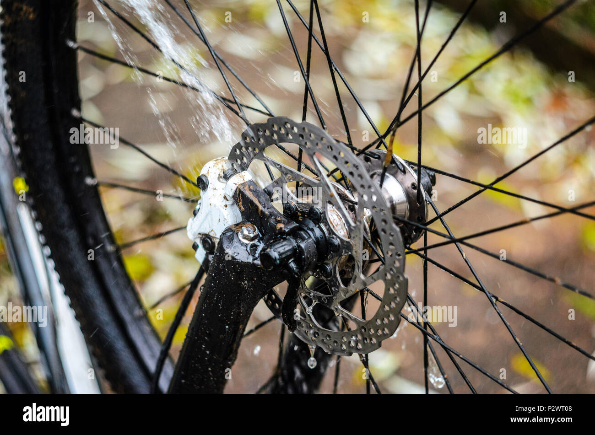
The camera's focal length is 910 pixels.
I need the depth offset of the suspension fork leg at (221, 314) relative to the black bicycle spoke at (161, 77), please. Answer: -12.1 centimetres
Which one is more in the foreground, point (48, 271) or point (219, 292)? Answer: point (219, 292)
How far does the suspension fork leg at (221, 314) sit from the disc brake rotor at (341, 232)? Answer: 10.3 centimetres
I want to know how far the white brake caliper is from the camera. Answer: 57.1 centimetres
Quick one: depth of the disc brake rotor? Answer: 52.7 centimetres
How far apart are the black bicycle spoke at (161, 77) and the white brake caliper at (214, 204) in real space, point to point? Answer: 16.8 centimetres
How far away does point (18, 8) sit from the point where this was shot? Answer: 68.2 centimetres
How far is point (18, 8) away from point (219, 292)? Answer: 28.4 centimetres
